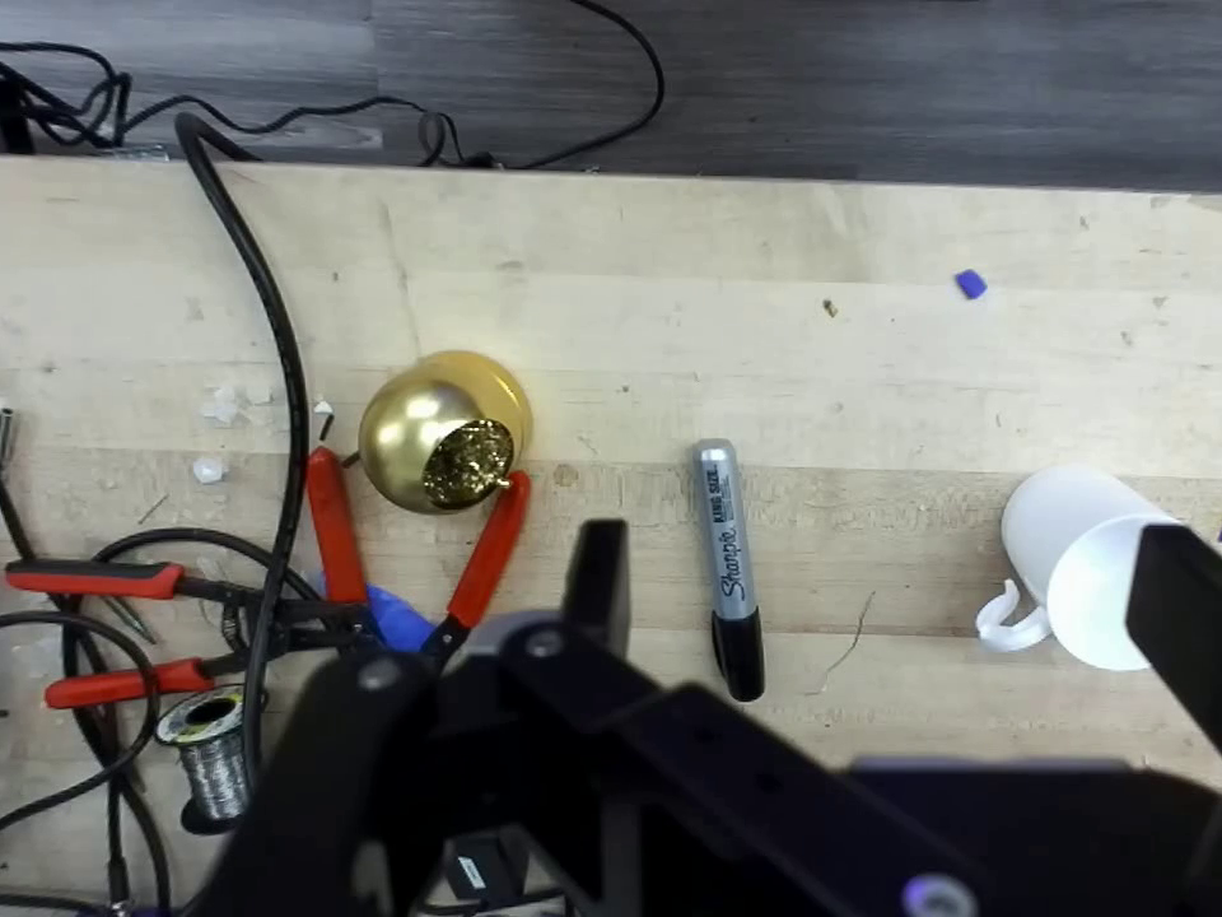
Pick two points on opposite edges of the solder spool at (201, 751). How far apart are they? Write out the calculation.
Actual size ≈ 7.0 cm
Edges: (198, 695), (207, 832)
Apparent size = √((207 - 198)² + (832 - 695)²) = 137 px
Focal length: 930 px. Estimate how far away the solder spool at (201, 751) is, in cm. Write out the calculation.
Distance from the camera = focal length × actual size / apparent size = 930 × 7.0 / 137 = 47.5 cm
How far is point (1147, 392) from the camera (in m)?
0.451
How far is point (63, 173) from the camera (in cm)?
41.9
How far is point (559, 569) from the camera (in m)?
0.482
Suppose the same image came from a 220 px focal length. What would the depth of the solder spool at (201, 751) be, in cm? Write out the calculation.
Distance from the camera = focal length × actual size / apparent size = 220 × 7.0 / 137 = 11.2 cm
